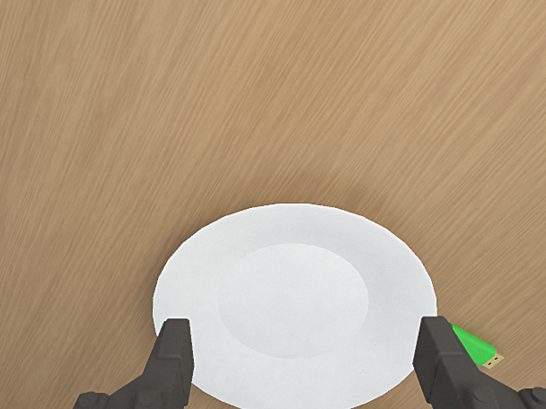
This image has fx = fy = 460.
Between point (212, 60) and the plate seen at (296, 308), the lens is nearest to point (212, 60).
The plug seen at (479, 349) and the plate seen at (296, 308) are 0.128 m apart.
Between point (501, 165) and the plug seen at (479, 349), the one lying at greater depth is the plug seen at (479, 349).
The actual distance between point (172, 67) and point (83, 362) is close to 0.238 m.
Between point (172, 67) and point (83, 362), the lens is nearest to point (172, 67).
